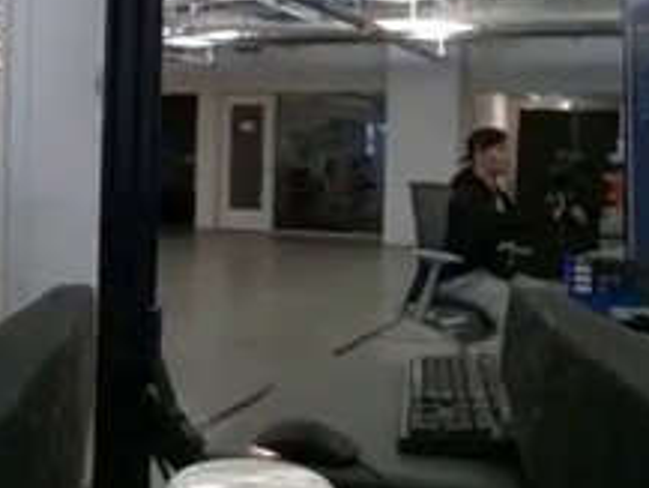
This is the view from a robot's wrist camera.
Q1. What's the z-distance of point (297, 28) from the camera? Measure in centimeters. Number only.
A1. 578.6

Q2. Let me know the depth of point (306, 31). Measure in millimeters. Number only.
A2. 5795

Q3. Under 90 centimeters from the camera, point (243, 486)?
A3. Yes

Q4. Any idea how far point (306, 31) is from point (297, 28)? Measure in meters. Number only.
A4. 0.057

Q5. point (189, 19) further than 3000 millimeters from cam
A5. Yes

